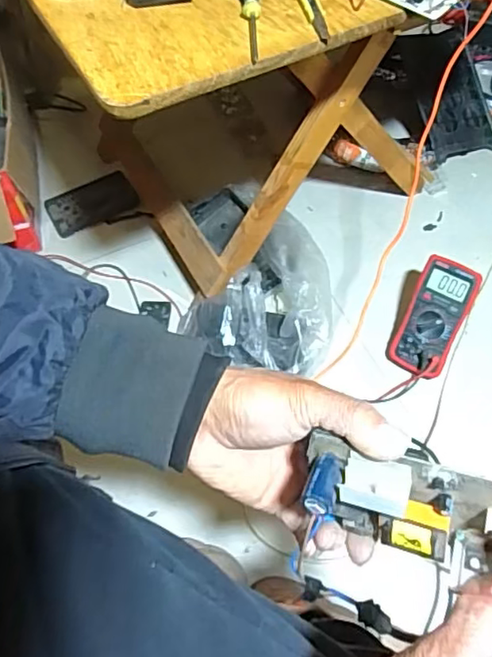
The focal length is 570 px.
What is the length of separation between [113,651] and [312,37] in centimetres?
48.1

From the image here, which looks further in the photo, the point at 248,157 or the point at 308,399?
the point at 248,157

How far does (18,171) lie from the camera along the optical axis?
99.9 centimetres

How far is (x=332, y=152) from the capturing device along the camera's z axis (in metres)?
1.116

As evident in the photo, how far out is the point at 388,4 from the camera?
0.525 metres

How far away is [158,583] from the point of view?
1.194ft

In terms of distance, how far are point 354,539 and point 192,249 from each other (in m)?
0.638

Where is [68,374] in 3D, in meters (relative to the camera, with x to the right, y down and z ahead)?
(-0.099, 0.021, 0.357)

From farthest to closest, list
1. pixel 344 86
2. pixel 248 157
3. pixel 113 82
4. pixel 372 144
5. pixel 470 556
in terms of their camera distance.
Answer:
1. pixel 248 157
2. pixel 372 144
3. pixel 344 86
4. pixel 113 82
5. pixel 470 556

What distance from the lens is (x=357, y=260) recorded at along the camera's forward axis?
1.035 metres

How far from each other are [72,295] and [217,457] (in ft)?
0.426

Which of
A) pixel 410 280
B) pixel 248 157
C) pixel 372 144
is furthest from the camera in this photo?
pixel 248 157

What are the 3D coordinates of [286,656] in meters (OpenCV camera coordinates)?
(0.025, 0.168, 0.349)

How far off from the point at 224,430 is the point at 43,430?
0.105 m

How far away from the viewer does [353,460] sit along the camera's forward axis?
33.4cm

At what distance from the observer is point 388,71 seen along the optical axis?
120.2cm

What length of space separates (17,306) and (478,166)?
1.035 m

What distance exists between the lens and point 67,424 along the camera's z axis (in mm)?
364

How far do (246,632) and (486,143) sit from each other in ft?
3.546

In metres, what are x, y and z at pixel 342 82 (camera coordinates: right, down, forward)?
(0.125, -0.323, 0.687)

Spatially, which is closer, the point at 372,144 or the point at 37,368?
the point at 37,368

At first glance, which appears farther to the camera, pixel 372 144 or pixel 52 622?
pixel 372 144

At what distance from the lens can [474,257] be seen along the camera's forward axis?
3.341 ft
